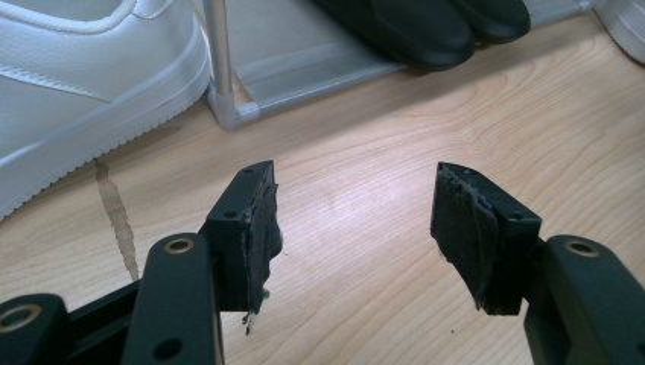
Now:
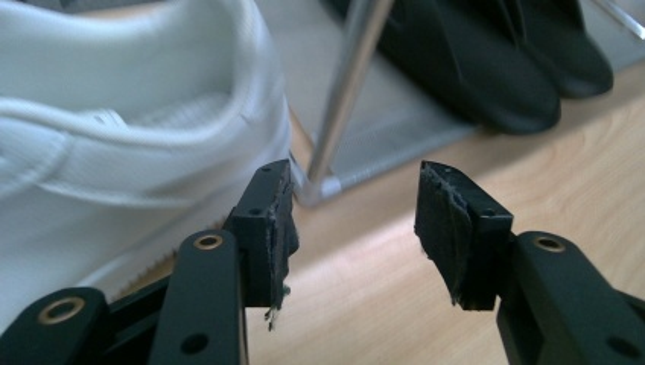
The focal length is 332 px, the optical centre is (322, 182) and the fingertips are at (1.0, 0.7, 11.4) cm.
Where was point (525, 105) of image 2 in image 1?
[442, 41]
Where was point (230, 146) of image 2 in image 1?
[125, 40]
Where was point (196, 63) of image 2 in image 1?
out of view
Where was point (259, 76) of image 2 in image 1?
out of view
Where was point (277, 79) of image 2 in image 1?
out of view
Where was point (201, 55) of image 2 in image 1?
out of view
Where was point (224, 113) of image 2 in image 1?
[115, 10]
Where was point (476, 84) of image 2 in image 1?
[393, 20]
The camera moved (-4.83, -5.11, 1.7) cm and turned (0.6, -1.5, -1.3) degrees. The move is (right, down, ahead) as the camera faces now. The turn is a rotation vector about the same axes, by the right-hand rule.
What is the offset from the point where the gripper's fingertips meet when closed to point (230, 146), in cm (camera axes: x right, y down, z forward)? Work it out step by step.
In image 1: (125, 40)
Lens distortion: small
With the camera's turn undone = (125, 40) rotated by (-0.6, 1.5, 1.3) degrees = (141, 42)
Disparity in y = 42 - 146 = -104 px
Pixels from centre = 42 - 182 = -140 px
Depth = (focal length · move down - pixels from centre · move ahead) / disparity = (332 · (-5.11) - (-140) · 1.7) / (-104) = (-1696.52 - (-238)) / (-104) = -1458.52 / (-104) = 14.0 cm
Right of the camera = (x - centre x) · depth / focal length = (230 - 322) · 14.0 / 332 = -3.9 cm
Down from the camera = (y - centre y) · depth / focal length = (146 - 182) · 14.0 / 332 = -1.5 cm
From the fingertips = (right, down, depth) - fingertips = (-3.9, -1.5, 14.0) - (1.0, 0.7, 11.4) = (-4.9, -2.2, 2.6) cm
Between the fingers? no
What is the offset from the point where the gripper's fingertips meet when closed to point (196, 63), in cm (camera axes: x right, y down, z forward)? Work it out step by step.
In image 1: out of view, so can't triangulate
Depth by eye ≈ 18.1 cm
Right of the camera = (x - centre x) · depth / focal length = (196 - 322) · 18.1 / 332 = -6.9 cm
Down from the camera = (y - centre y) · depth / focal length = (63 - 182) · 18.1 / 332 = -6.5 cm
From the fingertips = (right, down, depth) - fingertips = (-6.9, -6.5, 18.1) - (1.0, 0.7, 11.4) = (-7.9, -7.2, 6.7) cm
Between the fingers? no
